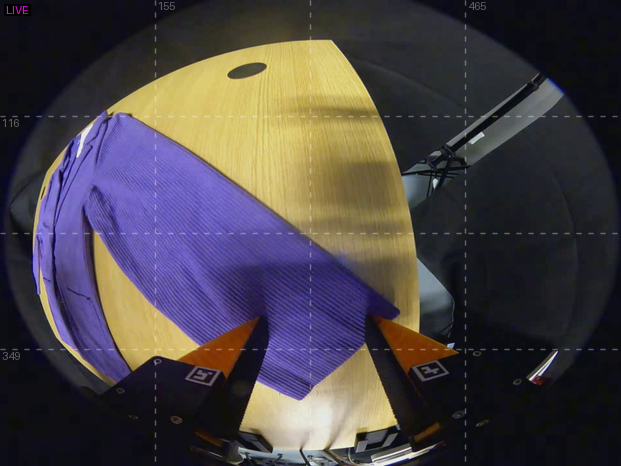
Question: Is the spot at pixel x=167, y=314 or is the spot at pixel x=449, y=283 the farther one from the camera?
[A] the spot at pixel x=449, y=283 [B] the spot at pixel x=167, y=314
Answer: A

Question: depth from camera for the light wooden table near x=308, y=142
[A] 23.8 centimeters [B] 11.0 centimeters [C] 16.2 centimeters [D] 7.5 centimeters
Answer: C

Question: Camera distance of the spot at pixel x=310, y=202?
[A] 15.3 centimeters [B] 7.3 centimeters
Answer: A

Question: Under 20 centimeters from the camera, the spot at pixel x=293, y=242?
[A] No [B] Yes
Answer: B

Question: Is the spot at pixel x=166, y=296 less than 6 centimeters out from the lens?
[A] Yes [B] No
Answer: B

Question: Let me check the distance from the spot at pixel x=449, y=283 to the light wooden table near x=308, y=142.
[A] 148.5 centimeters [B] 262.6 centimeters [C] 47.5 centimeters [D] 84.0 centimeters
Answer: D

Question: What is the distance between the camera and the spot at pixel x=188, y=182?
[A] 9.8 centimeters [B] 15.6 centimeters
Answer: B

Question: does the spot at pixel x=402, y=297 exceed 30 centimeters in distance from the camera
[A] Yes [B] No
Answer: B

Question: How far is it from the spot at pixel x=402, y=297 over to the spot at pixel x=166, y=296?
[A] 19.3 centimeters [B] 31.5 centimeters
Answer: A

